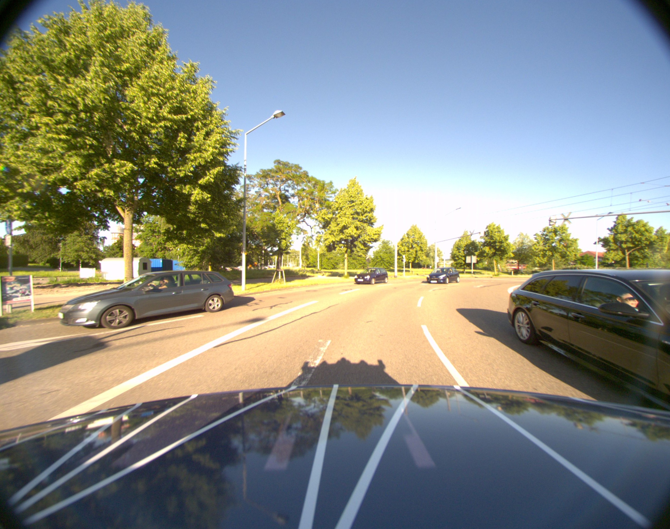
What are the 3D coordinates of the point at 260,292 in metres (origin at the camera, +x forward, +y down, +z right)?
(13.94, 1.51, -4.49)

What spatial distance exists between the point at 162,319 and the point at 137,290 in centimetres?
101

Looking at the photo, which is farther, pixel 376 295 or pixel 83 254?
pixel 83 254

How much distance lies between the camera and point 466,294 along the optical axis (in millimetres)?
13179

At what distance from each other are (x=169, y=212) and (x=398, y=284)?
56.6ft

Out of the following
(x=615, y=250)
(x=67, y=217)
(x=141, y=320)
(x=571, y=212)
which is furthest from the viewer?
(x=615, y=250)

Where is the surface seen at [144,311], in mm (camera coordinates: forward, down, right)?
(6311, 1200, -5152)

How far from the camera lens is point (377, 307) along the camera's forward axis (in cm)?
946

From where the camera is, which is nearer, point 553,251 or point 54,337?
point 54,337

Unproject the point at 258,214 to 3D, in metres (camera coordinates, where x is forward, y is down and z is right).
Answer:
(30.23, -6.73, -9.98)

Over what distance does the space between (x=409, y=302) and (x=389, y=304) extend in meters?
0.95

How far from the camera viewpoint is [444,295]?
12760mm

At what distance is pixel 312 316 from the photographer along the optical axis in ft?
25.9

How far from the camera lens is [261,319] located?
7.42 m

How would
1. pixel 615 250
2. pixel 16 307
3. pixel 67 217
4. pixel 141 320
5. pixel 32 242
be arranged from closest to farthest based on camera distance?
pixel 141 320 → pixel 16 307 → pixel 67 217 → pixel 615 250 → pixel 32 242

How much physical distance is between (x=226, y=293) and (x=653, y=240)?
58869 mm

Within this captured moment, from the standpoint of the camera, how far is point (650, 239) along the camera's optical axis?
117ft

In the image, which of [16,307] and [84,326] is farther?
[16,307]

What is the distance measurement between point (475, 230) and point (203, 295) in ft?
104

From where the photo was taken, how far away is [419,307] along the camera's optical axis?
9.31 m

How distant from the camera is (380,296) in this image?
12756 millimetres

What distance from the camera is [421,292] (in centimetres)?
1427

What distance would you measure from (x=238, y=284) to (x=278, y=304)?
396 inches
